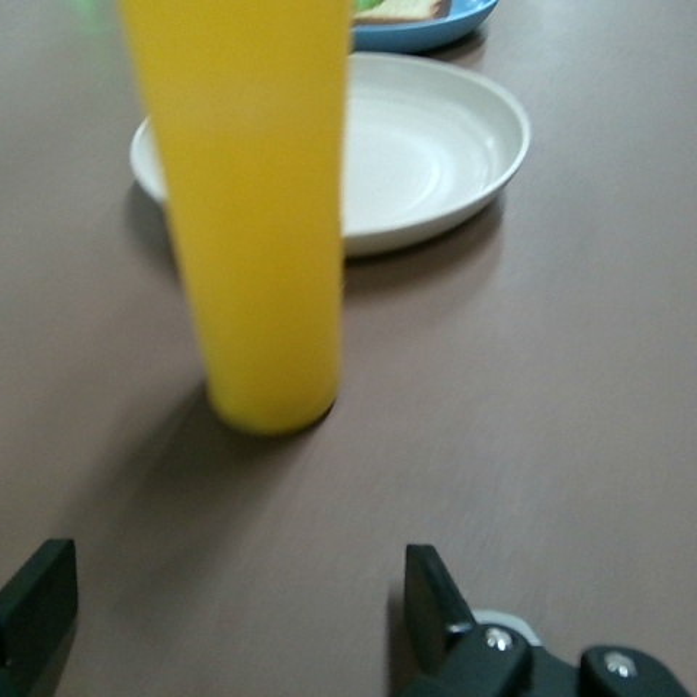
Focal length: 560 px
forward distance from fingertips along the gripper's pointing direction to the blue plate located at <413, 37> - 25.7 centimetres
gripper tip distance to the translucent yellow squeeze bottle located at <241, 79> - 12.5 centimetres
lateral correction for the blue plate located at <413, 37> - right
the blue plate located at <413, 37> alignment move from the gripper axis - right by 10.5 centimetres and up by 25.2 centimetres
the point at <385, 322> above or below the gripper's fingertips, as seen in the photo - above
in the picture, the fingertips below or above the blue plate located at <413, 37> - below
